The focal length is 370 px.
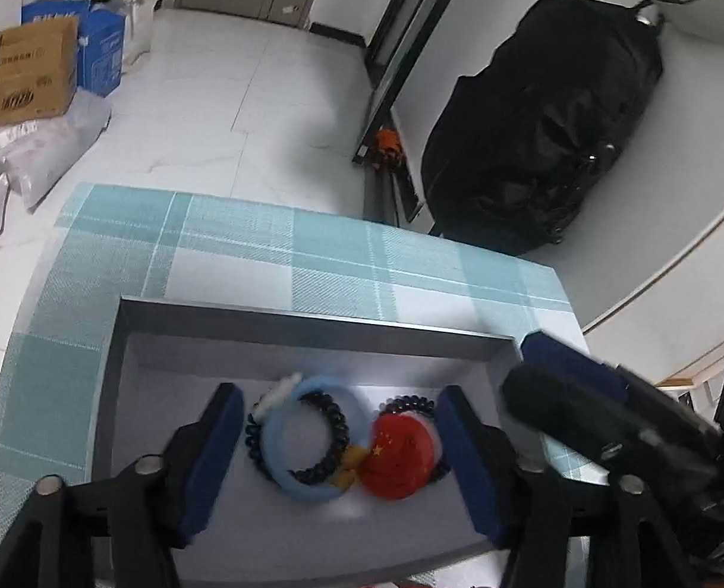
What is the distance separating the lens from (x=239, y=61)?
49.58 inches

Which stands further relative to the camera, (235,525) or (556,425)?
(235,525)

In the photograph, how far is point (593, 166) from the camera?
37.4 centimetres

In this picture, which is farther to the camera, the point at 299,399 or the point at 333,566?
the point at 299,399

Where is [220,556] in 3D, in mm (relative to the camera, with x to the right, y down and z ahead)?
(-57, 109, 115)

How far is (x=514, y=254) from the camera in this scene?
0.507 meters

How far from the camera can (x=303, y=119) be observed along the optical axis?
3.725 feet

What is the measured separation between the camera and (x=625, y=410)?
8.6 centimetres

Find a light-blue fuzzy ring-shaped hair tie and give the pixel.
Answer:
[307,436]

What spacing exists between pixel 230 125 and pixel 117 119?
0.359 metres

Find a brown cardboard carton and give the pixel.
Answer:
[27, 76]

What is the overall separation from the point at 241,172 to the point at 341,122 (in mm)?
515

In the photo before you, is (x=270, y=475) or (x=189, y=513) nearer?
(x=189, y=513)

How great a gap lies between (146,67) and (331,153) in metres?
0.836

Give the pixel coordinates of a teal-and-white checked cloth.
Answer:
(232, 242)

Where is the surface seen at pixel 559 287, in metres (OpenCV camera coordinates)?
(0.207, -0.008, 0.345)

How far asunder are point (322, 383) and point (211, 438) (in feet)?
0.306

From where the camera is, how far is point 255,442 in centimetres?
15.1

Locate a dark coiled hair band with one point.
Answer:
(408, 406)

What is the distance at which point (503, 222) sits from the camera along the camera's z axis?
0.471m

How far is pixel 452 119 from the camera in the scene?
53.8 centimetres

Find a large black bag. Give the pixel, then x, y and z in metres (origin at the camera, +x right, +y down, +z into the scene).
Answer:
[541, 123], at (0.218, -0.203, 0.368)
